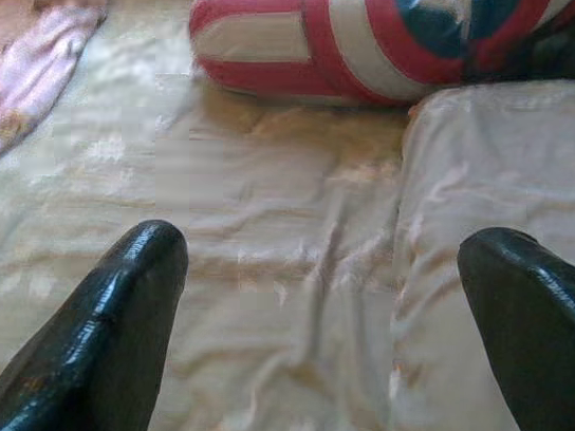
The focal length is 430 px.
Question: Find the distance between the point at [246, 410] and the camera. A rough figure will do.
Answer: 38 cm

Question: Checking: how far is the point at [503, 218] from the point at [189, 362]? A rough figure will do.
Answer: 34 cm

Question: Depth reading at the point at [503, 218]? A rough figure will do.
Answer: 42 cm

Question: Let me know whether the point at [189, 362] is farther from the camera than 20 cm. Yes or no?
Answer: yes

